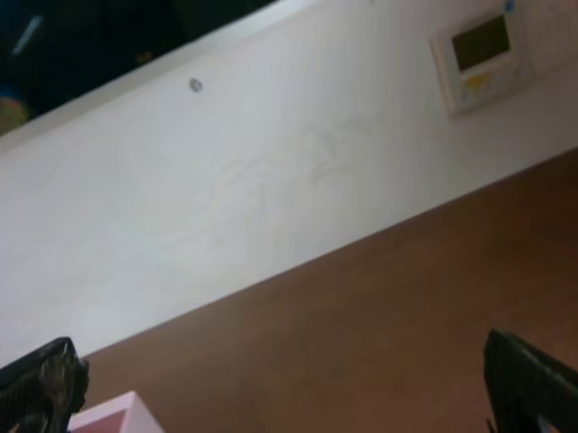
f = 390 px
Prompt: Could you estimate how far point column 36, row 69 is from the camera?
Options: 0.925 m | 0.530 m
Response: 0.530 m

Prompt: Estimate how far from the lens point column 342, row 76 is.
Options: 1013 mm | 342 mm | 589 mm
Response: 589 mm

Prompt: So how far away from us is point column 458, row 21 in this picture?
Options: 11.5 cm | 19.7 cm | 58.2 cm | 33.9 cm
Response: 58.2 cm

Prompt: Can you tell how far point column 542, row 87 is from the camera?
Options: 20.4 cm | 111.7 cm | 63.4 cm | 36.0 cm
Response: 63.4 cm

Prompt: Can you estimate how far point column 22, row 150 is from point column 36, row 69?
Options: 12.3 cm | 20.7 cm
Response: 12.3 cm

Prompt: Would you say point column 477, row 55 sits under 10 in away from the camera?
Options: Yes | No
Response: No

